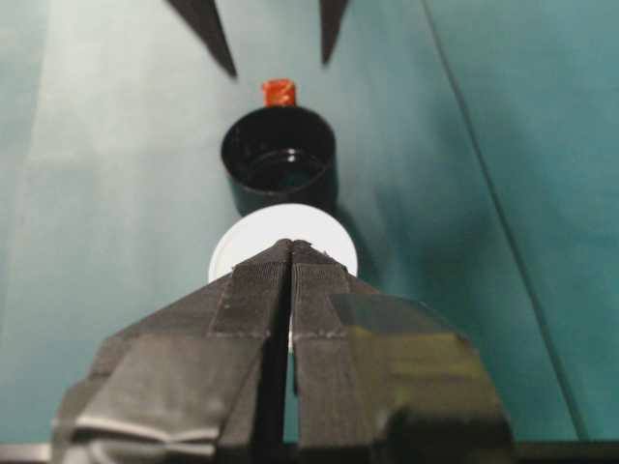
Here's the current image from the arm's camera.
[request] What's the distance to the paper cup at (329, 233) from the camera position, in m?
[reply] 0.335
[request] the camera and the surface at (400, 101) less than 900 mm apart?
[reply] yes
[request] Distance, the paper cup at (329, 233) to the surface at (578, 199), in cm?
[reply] 19.4
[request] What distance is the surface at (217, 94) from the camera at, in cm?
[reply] 49.4
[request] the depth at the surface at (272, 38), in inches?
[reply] 20.8
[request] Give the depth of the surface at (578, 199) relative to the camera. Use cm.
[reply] 41.6
